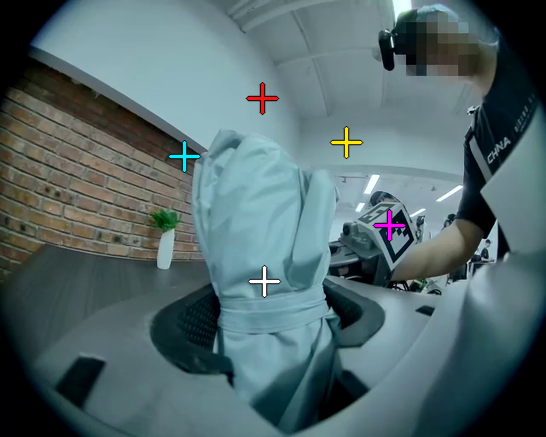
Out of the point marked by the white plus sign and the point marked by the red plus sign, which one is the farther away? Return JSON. {"answer": "point marked by the red plus sign"}
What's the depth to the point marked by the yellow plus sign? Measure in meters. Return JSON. {"answer_m": 1.565}
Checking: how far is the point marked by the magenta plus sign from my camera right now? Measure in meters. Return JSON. {"answer_m": 0.125}
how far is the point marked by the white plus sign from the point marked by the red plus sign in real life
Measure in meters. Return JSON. {"answer_m": 1.484}
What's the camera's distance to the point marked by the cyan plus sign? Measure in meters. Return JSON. {"answer_m": 0.633}
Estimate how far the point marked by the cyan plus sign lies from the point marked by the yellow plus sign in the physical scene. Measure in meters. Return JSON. {"answer_m": 1.965}
